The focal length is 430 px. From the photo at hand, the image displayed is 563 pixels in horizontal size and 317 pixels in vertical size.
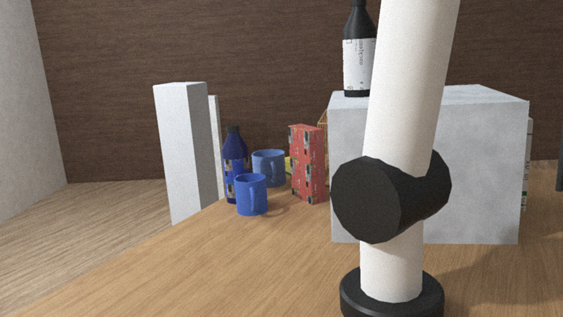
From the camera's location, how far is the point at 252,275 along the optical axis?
2.235 ft

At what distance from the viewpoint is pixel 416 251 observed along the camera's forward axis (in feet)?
1.71

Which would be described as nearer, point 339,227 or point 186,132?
point 339,227

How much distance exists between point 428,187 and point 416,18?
190 mm

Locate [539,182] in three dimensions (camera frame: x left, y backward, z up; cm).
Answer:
(-61.1, -101.3, -5.6)

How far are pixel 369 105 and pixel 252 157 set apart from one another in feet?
2.08

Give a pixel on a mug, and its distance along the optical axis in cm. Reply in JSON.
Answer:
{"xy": [270, 166], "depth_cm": 108.3}

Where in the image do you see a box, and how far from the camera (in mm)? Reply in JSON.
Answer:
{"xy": [307, 163], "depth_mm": 946}

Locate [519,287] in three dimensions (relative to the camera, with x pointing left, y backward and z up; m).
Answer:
(-0.336, -0.603, -0.182)

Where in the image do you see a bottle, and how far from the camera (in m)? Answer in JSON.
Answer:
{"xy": [359, 51], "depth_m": 0.817}

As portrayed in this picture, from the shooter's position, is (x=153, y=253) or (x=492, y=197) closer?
(x=492, y=197)

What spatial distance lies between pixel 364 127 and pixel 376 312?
1.016 ft

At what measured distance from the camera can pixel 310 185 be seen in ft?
3.13

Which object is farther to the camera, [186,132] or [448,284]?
[186,132]

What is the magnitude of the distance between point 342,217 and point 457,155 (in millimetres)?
286

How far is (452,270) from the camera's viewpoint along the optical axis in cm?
65.8

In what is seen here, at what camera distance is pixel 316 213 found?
0.91 m

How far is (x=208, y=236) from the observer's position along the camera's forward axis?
0.84 metres

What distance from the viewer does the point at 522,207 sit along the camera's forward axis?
2.807 feet

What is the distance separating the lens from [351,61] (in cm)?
82.8
